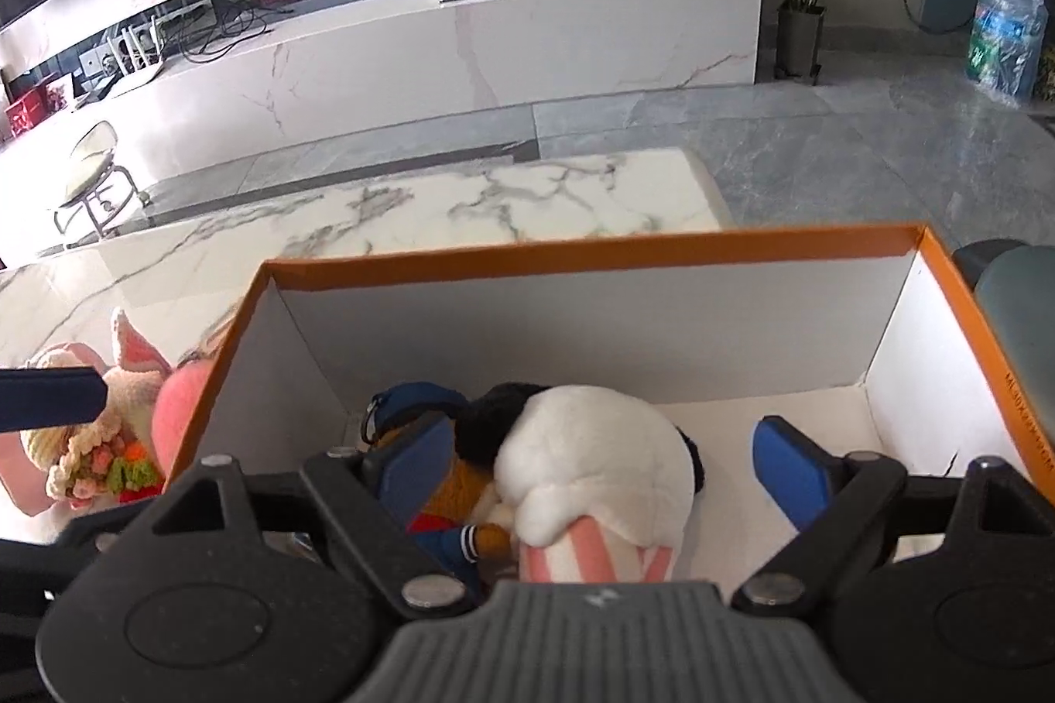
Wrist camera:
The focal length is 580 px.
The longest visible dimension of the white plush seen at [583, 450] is 2.7 inches.
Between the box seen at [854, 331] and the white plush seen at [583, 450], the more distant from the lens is the box.
